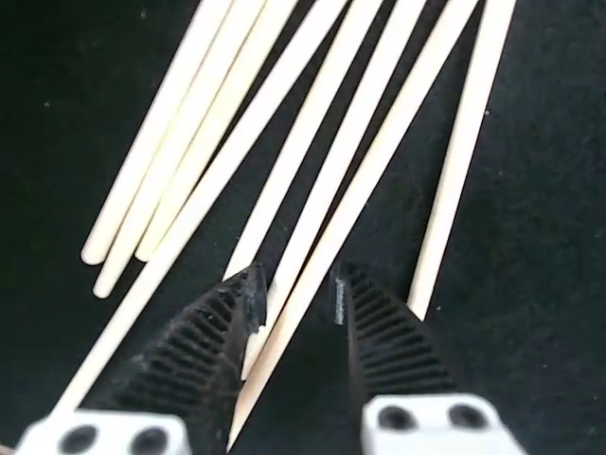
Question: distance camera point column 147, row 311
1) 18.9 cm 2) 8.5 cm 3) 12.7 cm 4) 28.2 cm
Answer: 3

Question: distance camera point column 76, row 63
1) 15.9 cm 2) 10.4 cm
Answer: 2

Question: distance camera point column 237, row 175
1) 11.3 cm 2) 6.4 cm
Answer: 1

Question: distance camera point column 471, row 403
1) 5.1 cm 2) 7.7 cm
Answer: 2

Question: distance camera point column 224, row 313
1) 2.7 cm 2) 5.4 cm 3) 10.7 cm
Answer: 3

